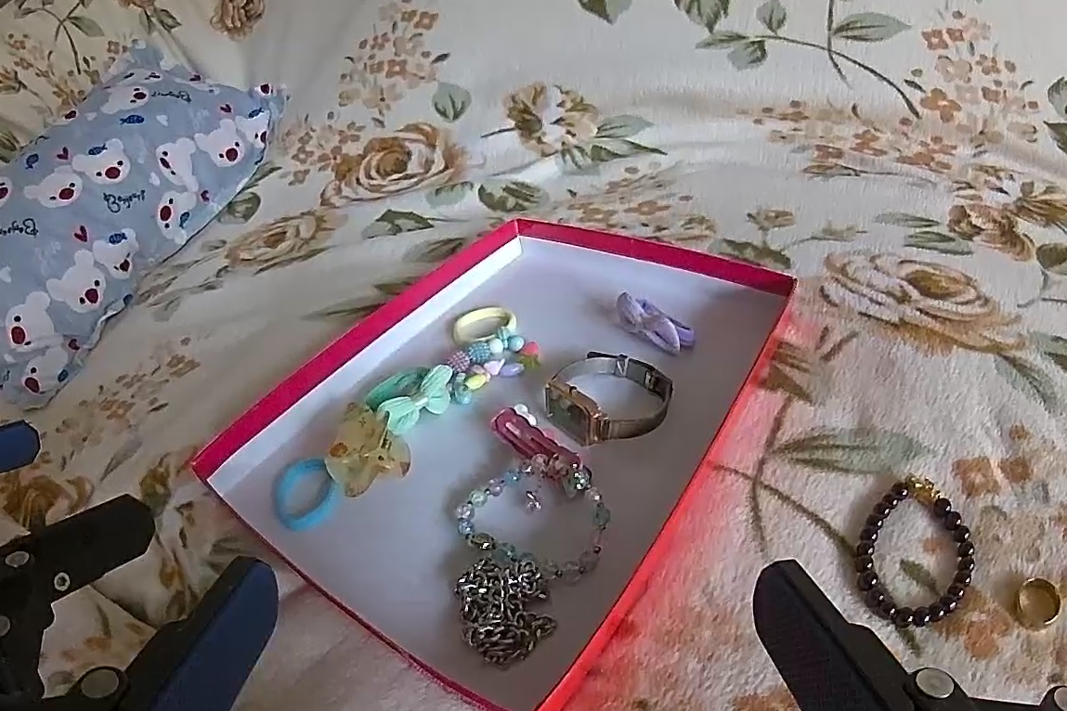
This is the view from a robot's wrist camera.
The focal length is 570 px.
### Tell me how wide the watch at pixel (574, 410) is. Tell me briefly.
About 7 cm across.

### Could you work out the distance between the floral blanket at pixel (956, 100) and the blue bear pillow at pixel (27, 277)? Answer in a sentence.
I'd say 97 cm.

